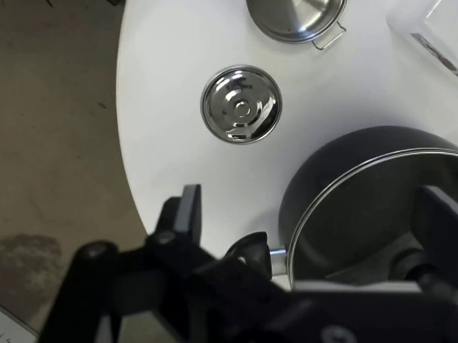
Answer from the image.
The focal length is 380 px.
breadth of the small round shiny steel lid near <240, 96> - 9 centimetres.
